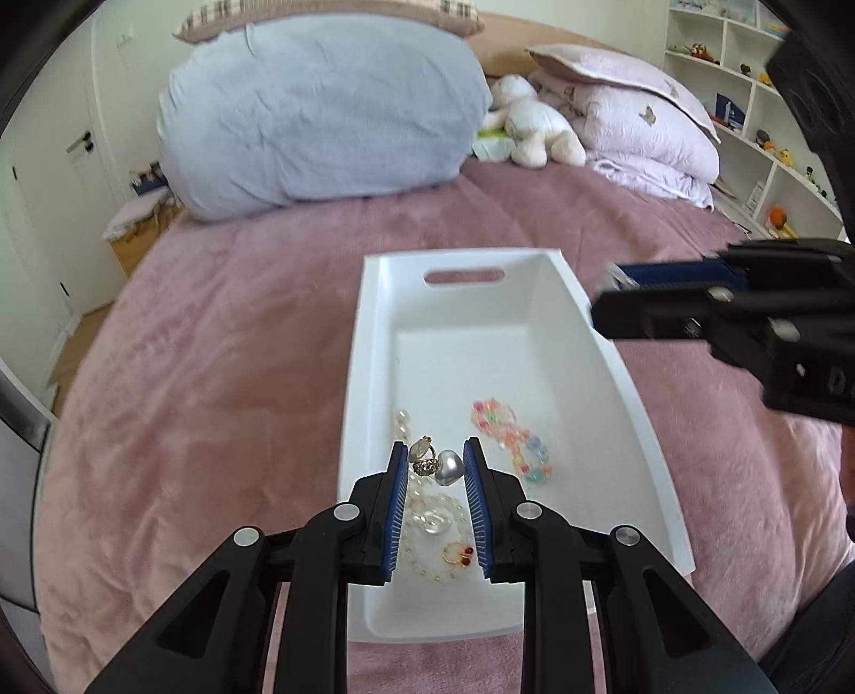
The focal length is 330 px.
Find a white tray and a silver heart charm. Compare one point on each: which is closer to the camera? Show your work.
White tray: at (518, 340), depth ≈ 34.2 cm
Silver heart charm: at (449, 471), depth ≈ 11.9 cm
Depths: 11.9 < 34.2
Closer to the camera: silver heart charm
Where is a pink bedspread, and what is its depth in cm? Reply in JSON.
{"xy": [200, 425], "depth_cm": 25.0}
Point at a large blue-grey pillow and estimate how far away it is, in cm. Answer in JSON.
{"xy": [319, 107], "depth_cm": 35.1}
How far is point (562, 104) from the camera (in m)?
0.713
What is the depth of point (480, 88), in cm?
39.6
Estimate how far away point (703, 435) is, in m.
0.245
